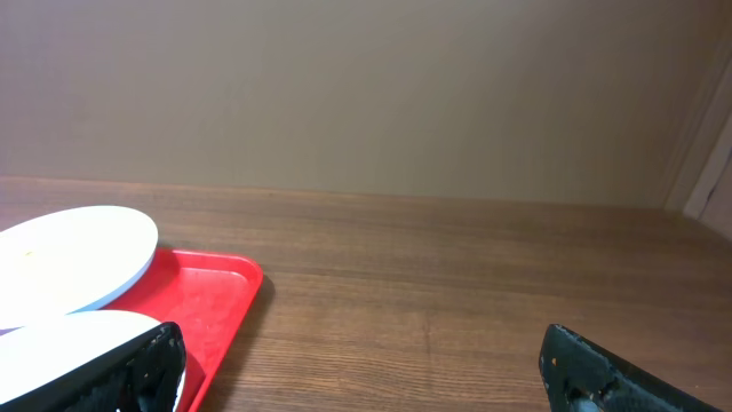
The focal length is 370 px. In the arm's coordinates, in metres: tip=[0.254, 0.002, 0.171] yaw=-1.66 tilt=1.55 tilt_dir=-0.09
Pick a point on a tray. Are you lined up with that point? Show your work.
Tray: pixel (197, 287)
Going straight down, the gripper lands: below the image
Error right in the image ≈ -0.168 m
Error up in the image ≈ 0.241 m
Image right, in the arm's axes = (cos(yaw), sin(yaw)) = (cos(-1.66), sin(-1.66)) = (-0.089, -0.996)
Image up, in the arm's axes = (-sin(yaw), cos(yaw)) = (0.996, -0.089)
Move = error right * image right + error up * image up = -0.168 * (-0.089, -0.996) + 0.241 * (0.996, -0.089) = (0.255, 0.146) m
New position = tip + move = (0.254, 0.002) + (0.255, 0.146) = (0.509, 0.148) m
Length of the move = sqrt(0.255^2 + 0.146^2) = 0.294 m
Lined up (within 0.02 m)? 0.294 >= 0.02, so no
